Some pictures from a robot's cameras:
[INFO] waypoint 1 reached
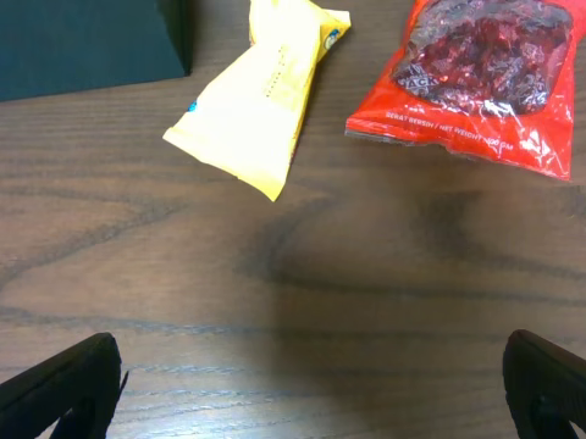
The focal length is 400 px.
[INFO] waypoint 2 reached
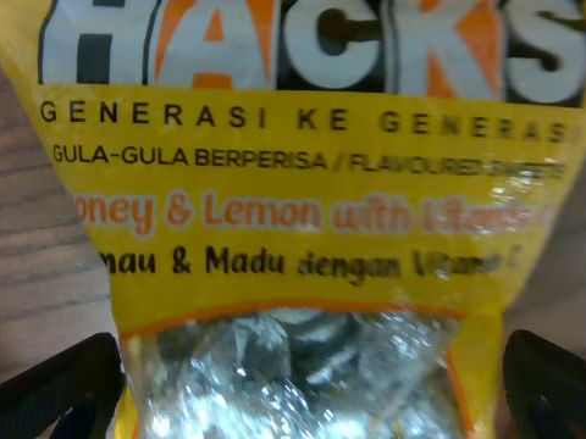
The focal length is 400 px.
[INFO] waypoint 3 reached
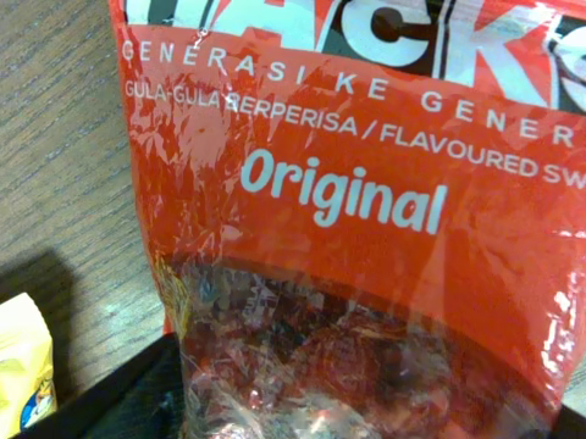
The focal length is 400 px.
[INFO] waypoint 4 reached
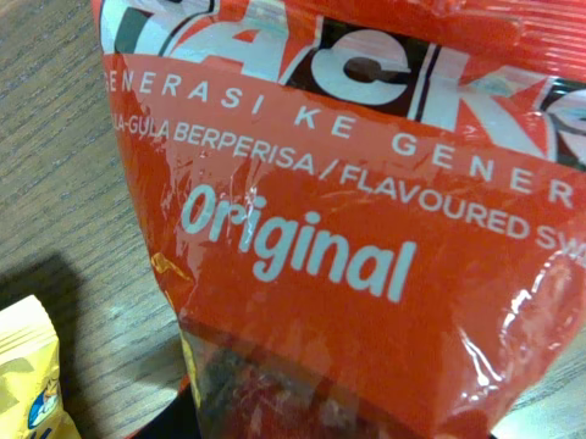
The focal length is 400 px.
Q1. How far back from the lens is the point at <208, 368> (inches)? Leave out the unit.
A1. 2.4

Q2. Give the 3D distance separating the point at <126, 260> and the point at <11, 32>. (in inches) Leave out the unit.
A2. 2.5

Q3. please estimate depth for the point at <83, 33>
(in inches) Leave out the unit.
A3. 3.9

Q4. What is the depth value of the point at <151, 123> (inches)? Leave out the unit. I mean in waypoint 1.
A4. 9.1

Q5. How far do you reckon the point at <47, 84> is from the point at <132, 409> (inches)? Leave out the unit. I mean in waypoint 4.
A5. 3.9

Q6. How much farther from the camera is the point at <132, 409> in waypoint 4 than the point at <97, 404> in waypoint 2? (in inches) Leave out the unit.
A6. 1.5

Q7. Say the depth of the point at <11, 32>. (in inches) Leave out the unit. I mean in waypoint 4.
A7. 3.9

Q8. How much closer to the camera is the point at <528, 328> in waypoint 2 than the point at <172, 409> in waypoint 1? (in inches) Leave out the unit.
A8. 2.9

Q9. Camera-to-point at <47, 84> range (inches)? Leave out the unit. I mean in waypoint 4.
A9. 4.0

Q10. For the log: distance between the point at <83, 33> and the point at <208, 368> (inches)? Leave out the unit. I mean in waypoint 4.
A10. 3.4

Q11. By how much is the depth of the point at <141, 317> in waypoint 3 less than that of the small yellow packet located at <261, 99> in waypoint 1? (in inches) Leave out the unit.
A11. 3.6

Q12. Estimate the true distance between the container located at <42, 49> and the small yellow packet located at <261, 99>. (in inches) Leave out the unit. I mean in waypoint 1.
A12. 4.5

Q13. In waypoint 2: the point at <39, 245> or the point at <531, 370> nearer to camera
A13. point at <531, 370>

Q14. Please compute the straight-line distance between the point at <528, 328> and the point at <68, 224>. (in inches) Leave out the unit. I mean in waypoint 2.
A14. 5.0

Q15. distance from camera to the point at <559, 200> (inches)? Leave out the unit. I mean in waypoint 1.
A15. 8.2

